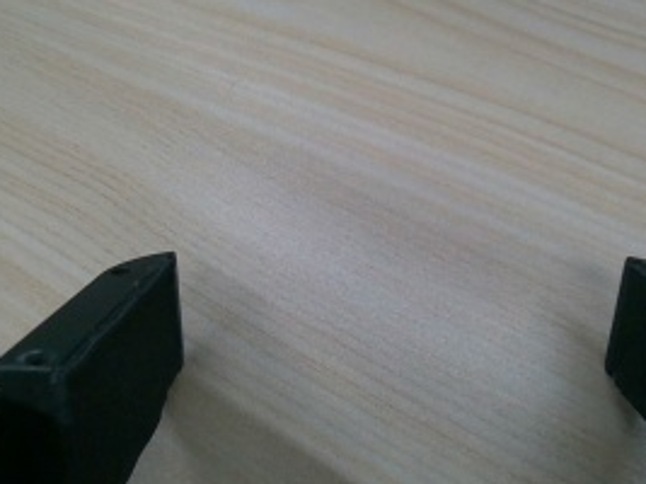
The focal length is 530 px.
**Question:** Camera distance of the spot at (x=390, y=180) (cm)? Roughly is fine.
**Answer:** approx. 12 cm

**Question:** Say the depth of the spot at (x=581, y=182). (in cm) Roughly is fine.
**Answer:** approx. 12 cm

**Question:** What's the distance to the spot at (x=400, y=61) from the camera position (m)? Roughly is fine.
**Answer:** approx. 0.14 m

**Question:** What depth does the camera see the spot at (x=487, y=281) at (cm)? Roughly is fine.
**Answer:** approx. 11 cm

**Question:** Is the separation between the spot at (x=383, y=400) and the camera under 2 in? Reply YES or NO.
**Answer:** NO

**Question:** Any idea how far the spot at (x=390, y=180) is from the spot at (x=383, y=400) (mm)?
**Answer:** approx. 51 mm

